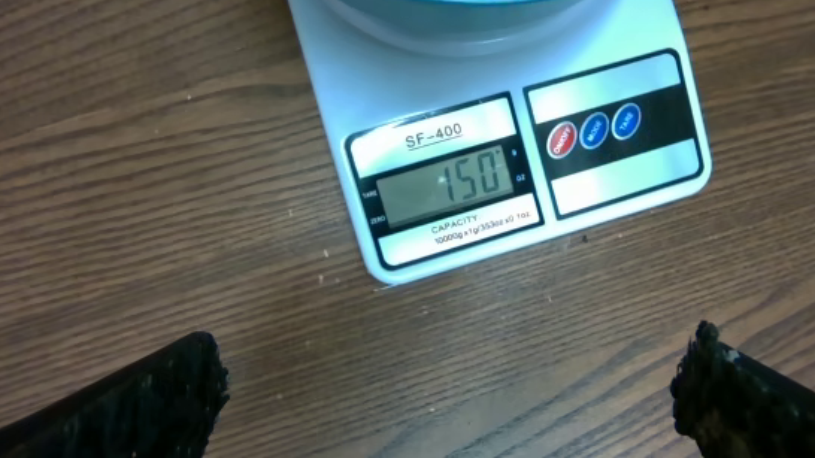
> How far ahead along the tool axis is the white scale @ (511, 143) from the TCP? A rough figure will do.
about 11 cm
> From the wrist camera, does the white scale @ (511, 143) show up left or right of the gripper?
right
